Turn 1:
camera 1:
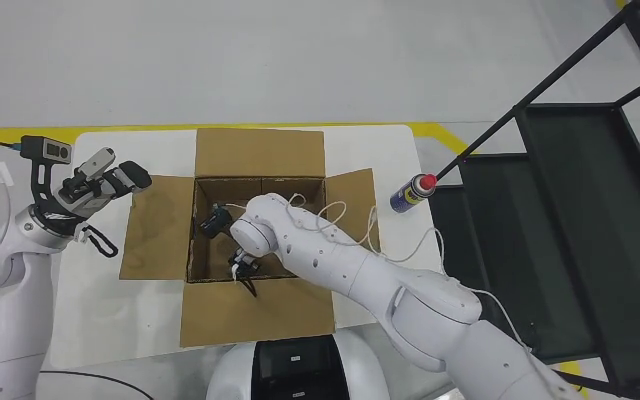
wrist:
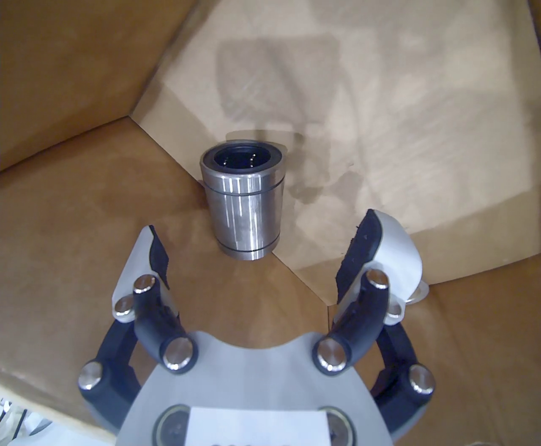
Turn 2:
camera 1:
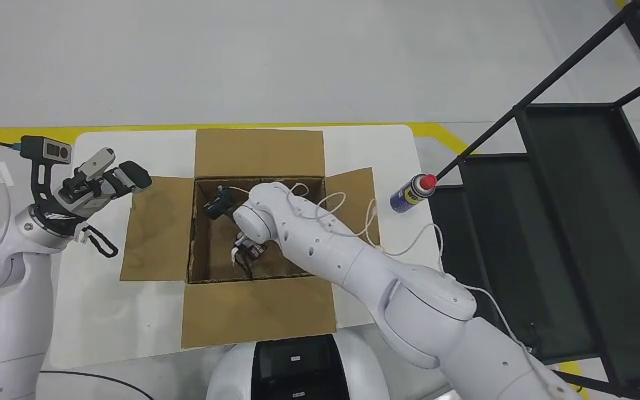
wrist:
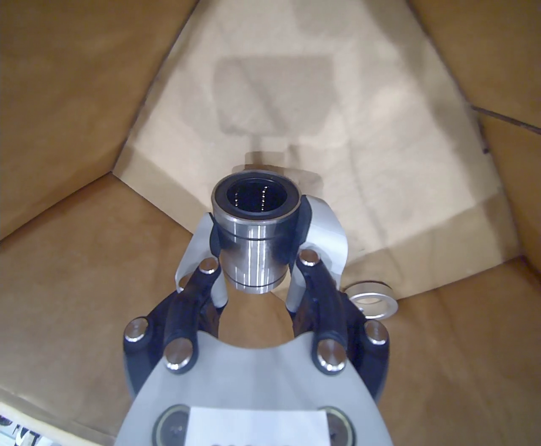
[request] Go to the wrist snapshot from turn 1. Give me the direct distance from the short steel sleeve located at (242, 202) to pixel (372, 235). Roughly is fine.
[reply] They're about 3 in apart.
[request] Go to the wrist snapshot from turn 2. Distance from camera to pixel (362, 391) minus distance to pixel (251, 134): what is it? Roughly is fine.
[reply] Around -3 in, I think.
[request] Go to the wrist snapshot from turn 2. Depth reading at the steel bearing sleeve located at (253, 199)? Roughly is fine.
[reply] Roughly 5 in.
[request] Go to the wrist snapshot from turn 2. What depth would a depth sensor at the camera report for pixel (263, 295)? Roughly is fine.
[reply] About 9 in from the camera.
